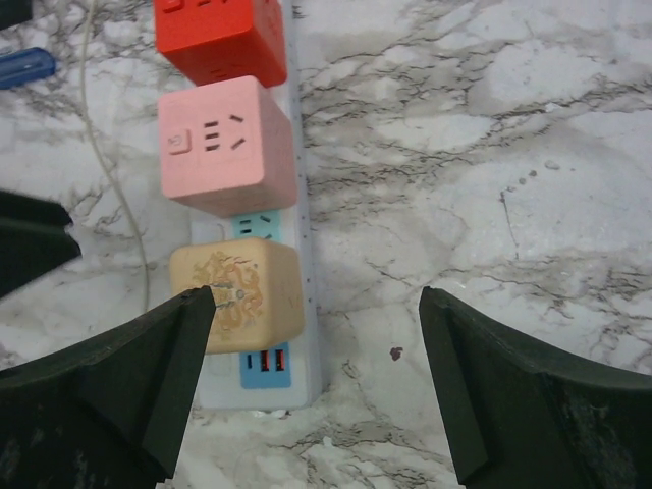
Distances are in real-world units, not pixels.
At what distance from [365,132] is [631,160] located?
0.546 ft

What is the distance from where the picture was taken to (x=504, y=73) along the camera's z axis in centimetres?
26.3

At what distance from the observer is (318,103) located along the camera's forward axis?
29.3 centimetres

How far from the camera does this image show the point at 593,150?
0.25 metres

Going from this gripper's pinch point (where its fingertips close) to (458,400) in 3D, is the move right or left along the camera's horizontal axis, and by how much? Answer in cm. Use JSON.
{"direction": "right", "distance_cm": 4.1}

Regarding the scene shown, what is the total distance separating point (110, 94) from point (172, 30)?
15.7 cm

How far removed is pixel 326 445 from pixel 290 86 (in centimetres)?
24.5

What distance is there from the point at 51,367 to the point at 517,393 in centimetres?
9.0

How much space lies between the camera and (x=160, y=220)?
0.32 metres

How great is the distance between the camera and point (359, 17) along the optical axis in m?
0.29

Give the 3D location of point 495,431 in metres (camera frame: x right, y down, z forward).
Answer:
(0.035, 0.038, 0.082)

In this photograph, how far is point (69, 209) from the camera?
33.9cm

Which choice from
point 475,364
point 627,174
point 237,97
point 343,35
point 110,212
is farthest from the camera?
point 110,212

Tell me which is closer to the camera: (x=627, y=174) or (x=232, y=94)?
(x=232, y=94)

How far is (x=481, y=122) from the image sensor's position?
26.4 cm

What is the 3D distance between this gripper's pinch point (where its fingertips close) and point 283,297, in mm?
64

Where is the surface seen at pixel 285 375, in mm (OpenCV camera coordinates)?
(-27, 80, 248)

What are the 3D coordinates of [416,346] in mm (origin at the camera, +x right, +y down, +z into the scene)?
(57, 65, 260)

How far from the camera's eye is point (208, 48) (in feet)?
0.72

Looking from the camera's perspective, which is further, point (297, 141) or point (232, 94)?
point (297, 141)

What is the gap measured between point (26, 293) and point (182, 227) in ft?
0.53

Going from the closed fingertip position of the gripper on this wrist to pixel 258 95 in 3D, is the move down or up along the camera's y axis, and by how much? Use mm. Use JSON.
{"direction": "up", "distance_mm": 98}

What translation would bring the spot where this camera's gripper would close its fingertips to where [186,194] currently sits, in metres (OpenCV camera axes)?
(-0.068, -0.047, 0.059)

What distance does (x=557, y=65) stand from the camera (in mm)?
256

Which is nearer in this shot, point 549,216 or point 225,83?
point 225,83

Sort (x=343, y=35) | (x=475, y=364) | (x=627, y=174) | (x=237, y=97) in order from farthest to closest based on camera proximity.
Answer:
(x=343, y=35), (x=627, y=174), (x=237, y=97), (x=475, y=364)

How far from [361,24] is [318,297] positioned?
201mm
